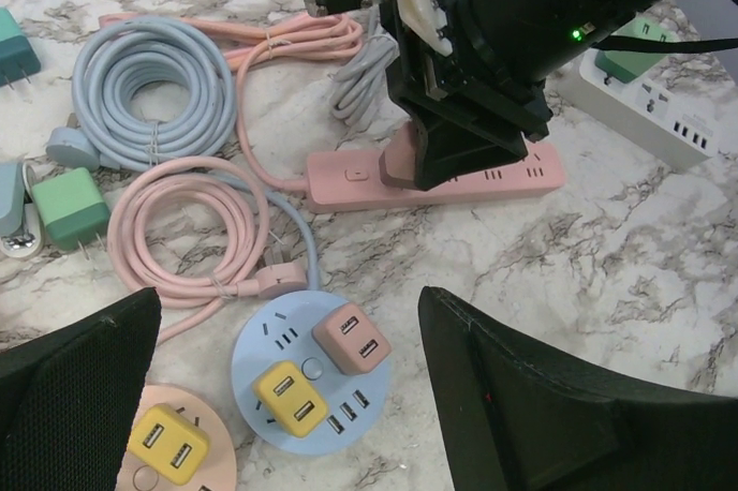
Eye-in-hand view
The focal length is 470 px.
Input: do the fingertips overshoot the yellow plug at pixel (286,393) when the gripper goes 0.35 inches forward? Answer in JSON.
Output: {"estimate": false}
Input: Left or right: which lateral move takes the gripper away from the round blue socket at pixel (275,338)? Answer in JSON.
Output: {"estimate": "right"}
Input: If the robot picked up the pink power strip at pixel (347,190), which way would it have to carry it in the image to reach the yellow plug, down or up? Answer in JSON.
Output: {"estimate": "down"}
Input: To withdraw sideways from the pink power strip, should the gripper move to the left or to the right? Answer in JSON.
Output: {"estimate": "left"}
